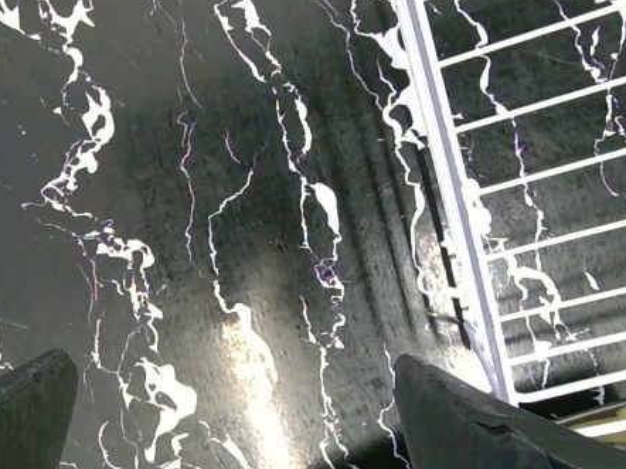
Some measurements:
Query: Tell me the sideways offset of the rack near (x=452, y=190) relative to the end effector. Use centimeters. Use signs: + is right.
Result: 10.2
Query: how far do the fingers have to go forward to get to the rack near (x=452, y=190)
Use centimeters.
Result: 12.9
